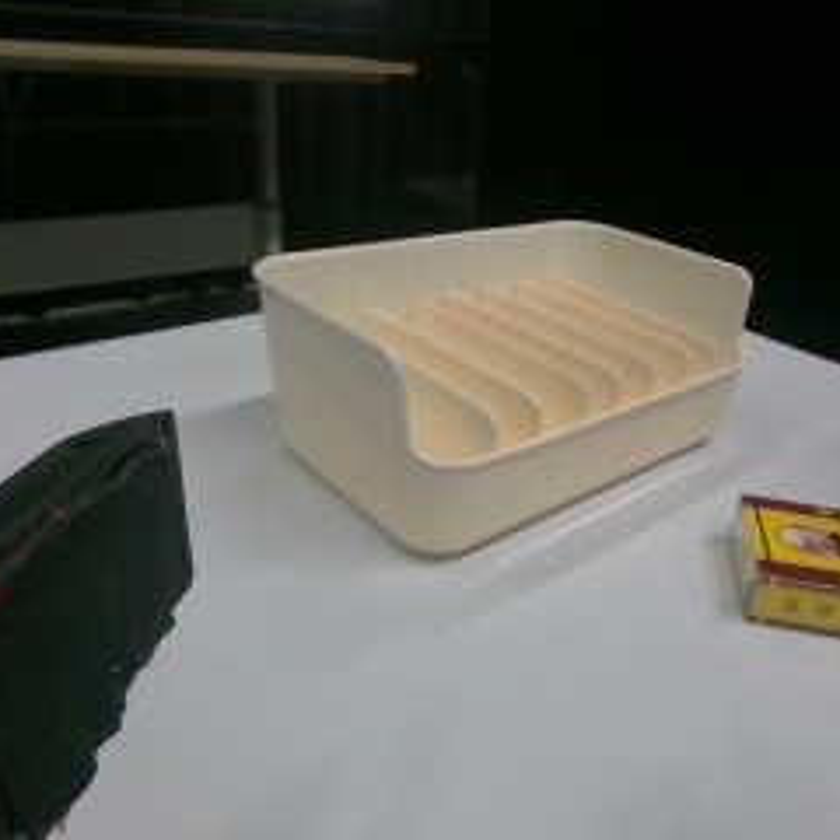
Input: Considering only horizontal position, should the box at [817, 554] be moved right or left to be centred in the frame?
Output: Left.
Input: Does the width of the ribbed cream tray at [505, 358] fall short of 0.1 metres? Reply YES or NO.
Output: NO.
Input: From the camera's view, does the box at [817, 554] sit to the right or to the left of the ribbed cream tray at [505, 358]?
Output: Right.
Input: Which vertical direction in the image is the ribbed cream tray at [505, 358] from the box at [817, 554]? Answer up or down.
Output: Up.
